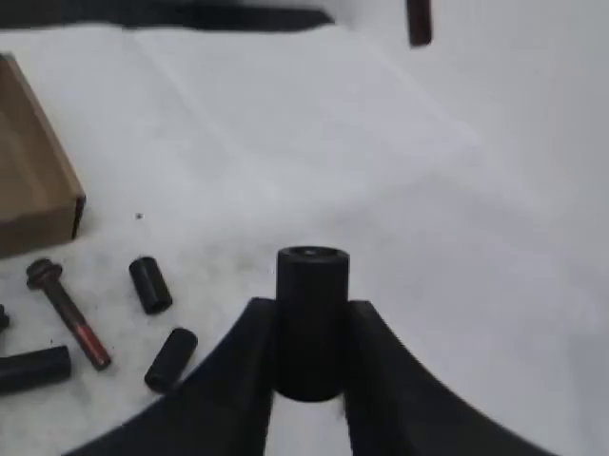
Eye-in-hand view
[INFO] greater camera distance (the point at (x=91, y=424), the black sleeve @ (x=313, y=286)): The point at (x=91, y=424)
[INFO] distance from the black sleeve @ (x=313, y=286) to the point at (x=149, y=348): 8 inches
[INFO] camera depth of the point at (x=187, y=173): 16 inches
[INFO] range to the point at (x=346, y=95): 24 inches
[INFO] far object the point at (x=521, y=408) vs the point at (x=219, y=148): The point at (x=219, y=148)
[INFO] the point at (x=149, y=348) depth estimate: 11 inches
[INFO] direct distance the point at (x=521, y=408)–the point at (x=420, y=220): 7 inches
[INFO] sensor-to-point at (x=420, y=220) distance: 19 inches
